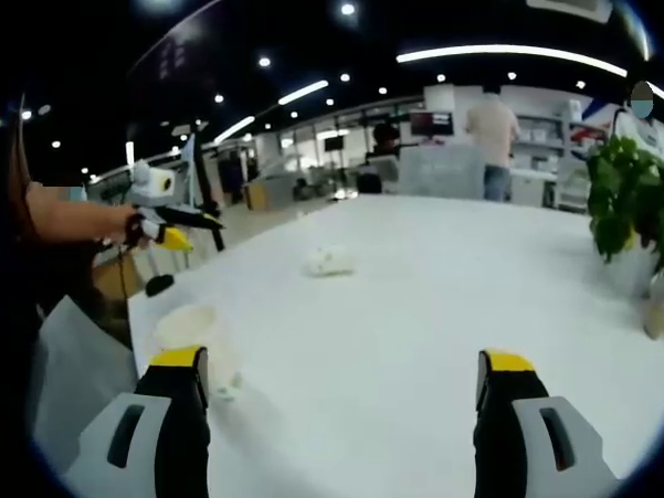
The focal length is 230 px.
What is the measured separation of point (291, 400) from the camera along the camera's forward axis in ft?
0.688

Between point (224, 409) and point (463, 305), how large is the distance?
351mm

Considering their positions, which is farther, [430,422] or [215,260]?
[215,260]

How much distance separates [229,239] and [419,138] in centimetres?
340.6

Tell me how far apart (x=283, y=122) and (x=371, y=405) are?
258.59 inches

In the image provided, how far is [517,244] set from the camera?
1.457ft

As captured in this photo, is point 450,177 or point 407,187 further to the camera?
point 407,187

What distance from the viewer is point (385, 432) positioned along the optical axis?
0.527 feet

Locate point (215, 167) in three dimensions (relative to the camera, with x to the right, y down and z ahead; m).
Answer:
(-3.150, -2.201, 5.491)

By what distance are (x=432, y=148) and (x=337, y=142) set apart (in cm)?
391.2

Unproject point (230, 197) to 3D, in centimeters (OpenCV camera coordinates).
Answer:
(-276.7, -140.6, 582.3)

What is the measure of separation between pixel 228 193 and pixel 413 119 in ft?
16.598

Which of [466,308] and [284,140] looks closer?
[466,308]

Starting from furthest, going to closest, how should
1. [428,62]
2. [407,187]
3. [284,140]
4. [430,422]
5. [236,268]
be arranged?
1. [284,140]
2. [428,62]
3. [407,187]
4. [236,268]
5. [430,422]

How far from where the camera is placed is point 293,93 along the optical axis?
3.891 m

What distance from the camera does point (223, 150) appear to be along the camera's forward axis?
5394mm

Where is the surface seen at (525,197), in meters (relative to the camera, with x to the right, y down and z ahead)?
(2.104, -0.571, 1.858)

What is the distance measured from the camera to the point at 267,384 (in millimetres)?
232

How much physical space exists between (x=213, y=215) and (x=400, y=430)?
848mm

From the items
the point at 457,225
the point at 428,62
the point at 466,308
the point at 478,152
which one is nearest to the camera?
the point at 466,308

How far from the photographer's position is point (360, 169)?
15.154 feet

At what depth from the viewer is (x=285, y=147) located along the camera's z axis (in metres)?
5.746

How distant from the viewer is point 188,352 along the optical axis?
3.45 inches
